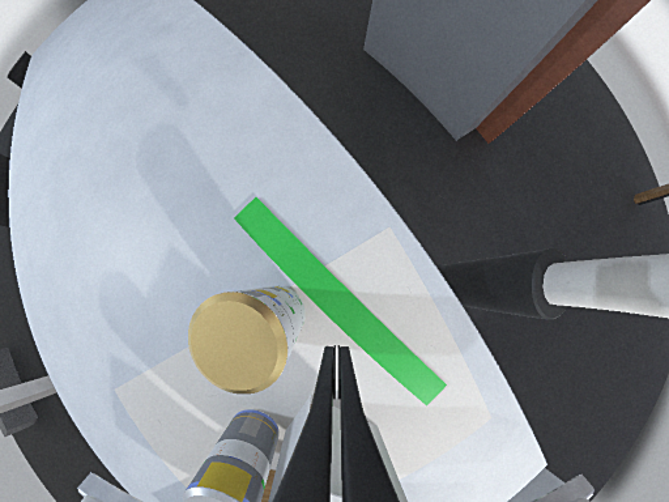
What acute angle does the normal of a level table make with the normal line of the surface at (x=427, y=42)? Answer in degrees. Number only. 90
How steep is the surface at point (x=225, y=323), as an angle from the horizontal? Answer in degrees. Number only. 0
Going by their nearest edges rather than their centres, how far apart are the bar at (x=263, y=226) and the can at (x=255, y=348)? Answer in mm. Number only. 6
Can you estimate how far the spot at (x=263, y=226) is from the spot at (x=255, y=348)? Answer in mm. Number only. 156
